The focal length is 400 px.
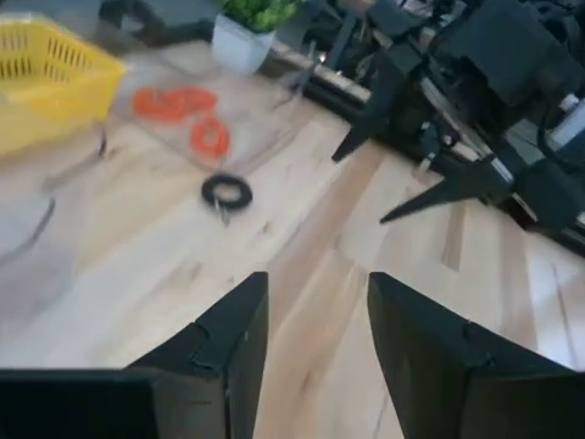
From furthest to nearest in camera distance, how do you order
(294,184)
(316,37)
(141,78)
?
1. (316,37)
2. (141,78)
3. (294,184)

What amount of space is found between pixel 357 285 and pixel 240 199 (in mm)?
137

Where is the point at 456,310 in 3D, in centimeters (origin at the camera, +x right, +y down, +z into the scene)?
(16.0, 8.9, 38.7)

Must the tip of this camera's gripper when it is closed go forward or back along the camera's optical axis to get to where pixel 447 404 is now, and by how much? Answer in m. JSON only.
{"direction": "back", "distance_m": 0.044}

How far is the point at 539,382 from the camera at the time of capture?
46 millimetres

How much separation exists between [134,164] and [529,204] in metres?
0.323

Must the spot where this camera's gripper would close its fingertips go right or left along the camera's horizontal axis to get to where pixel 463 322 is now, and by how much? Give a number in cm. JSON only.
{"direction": "right", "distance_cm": 2.5}

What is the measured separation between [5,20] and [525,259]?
2.109ft

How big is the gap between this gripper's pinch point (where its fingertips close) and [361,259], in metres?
0.287

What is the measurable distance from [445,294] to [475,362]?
0.364 meters

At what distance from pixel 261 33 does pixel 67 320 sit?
0.475m

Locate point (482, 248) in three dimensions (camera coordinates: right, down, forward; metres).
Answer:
(0.238, 0.036, 0.497)

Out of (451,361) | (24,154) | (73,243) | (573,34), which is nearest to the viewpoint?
(451,361)

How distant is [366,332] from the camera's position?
323 millimetres

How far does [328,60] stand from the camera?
2.076 metres

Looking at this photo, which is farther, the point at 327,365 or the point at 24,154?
the point at 24,154

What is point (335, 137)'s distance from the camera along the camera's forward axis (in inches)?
22.79

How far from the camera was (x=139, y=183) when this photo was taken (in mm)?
353

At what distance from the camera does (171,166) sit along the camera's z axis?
38.8 cm

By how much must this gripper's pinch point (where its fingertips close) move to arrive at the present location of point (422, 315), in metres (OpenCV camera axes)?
(0.018, -0.001, -0.030)

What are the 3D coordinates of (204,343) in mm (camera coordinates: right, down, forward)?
(-15, 21, 66)

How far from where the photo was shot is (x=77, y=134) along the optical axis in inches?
14.60

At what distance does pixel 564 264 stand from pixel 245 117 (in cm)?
48.5

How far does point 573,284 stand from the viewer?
51.6 cm

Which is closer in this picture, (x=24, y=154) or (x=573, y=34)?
(x=573, y=34)

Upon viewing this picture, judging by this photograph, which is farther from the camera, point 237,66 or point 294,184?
point 237,66

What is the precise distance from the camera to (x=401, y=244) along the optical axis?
437mm
